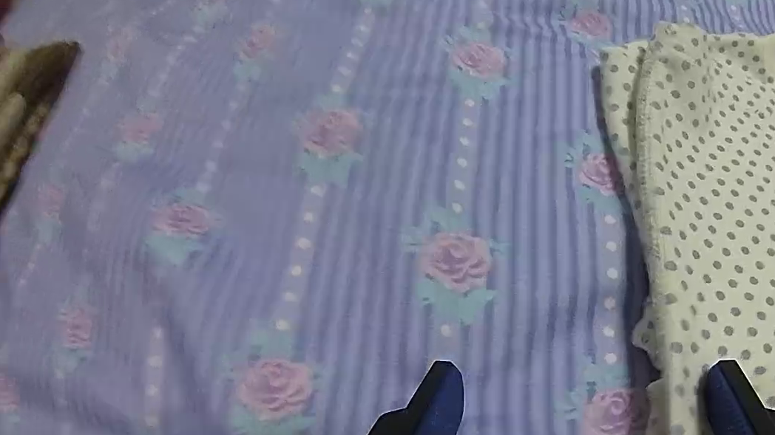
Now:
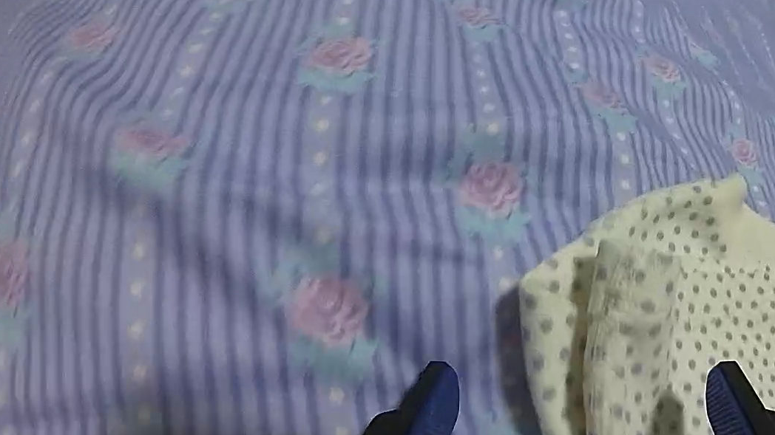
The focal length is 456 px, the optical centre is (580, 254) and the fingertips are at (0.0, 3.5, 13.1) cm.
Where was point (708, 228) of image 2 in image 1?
[755, 64]
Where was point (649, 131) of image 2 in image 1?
[711, 15]
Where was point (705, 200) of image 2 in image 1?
[749, 43]
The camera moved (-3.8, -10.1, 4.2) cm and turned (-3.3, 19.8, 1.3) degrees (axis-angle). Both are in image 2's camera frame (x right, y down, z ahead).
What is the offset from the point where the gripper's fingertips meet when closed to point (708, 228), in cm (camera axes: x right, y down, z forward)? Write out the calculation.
Match in image 1: (755, 64)
Lens distortion: too large to triangulate
Depth ≈ 17.5 cm
Right of the camera ≈ 5.1 cm
Down from the camera ≈ -1.0 cm
Offset = (right, down, depth) - fingertips = (5.1, -1.0, 17.5) - (0.0, 3.5, 13.1) = (5.1, -4.5, 4.4) cm
If I closed now, would that point be between the fingertips? no
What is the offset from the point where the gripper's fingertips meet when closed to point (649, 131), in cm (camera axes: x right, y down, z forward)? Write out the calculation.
Match in image 1: (711, 15)
Lens distortion: too large to triangulate
Depth ≈ 19.5 cm
Right of the camera ≈ 3.1 cm
Down from the camera ≈ -5.4 cm
Offset = (right, down, depth) - fingertips = (3.1, -5.4, 19.5) - (0.0, 3.5, 13.1) = (3.1, -8.9, 6.4) cm
If I closed now, would that point be between the fingertips? no
